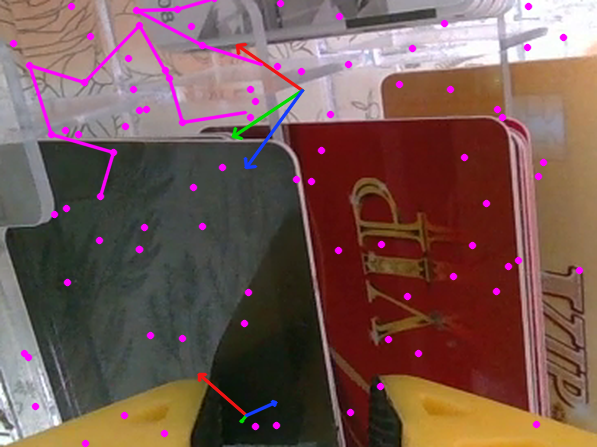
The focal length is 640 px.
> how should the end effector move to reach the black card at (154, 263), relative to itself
left by 0.8 inches / up by 0.7 inches / forward by 0.4 inches
